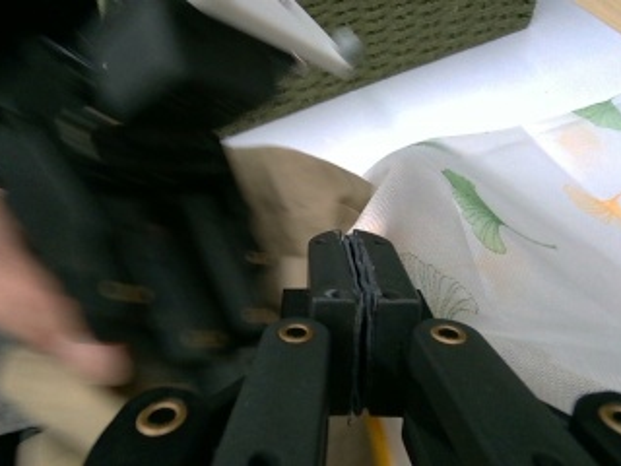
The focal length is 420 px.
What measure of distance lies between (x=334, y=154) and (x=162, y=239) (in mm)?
248

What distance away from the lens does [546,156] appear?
0.329m

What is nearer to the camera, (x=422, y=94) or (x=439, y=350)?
(x=439, y=350)

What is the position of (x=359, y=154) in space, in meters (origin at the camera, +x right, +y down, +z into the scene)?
(0.042, -0.067, 0.362)

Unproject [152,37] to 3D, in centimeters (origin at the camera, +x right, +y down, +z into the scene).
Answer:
(-4.1, -5.0, 10.8)

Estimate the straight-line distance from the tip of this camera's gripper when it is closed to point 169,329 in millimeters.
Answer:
59

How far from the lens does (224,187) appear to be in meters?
0.158

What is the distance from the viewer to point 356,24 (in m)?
0.350

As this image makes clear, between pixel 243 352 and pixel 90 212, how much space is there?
6.4 centimetres

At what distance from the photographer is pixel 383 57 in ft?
1.247

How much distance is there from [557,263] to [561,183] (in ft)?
0.225

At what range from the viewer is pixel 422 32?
372 mm

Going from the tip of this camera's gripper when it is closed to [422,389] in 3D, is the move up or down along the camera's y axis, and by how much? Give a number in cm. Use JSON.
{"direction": "down", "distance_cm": 1.8}

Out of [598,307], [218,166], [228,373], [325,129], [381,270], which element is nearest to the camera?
[381,270]

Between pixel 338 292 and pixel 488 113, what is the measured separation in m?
0.337

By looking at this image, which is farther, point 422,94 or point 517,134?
point 422,94

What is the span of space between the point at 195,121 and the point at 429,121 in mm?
274

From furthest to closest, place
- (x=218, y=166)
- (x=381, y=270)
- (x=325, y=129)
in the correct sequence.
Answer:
(x=325, y=129) > (x=218, y=166) > (x=381, y=270)

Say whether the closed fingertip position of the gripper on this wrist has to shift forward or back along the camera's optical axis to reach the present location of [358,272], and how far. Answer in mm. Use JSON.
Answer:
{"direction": "back", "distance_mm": 21}

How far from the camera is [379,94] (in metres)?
0.395

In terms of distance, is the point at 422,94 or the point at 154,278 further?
the point at 422,94

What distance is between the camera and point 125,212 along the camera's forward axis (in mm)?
133

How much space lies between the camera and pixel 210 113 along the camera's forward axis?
0.140 m

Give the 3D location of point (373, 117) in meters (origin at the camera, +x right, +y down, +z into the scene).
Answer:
(0.057, -0.104, 0.381)

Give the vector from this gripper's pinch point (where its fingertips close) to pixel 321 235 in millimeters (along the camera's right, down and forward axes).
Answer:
(-4, -6, 3)

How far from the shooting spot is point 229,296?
0.142m
